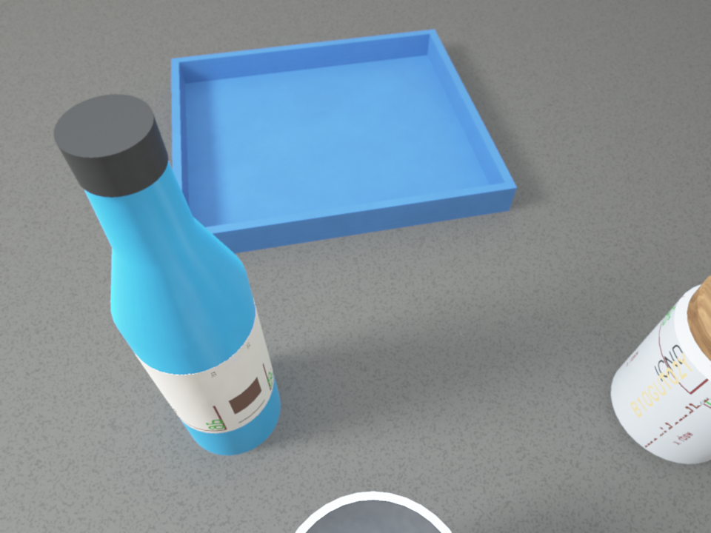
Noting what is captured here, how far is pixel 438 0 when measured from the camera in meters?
0.658

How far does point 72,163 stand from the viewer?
167mm

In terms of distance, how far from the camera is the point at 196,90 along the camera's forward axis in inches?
21.63

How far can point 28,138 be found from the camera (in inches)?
20.12

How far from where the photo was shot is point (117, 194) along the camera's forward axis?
175 mm

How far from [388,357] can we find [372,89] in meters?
0.295

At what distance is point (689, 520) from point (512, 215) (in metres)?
0.242

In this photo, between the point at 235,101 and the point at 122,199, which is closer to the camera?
the point at 122,199

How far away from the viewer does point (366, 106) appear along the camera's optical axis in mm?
535

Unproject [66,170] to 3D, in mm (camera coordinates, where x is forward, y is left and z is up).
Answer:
(487, 255, 85)

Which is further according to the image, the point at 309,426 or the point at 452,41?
the point at 452,41

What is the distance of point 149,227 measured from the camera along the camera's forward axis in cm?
19.1

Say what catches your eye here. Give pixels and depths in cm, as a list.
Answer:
- bottle (172,278): 21.1 cm

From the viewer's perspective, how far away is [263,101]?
539mm

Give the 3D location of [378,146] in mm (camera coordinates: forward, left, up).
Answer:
(502, -21, 109)

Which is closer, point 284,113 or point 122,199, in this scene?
point 122,199

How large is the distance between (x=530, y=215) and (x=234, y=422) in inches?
11.49

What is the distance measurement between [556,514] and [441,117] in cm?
35.4
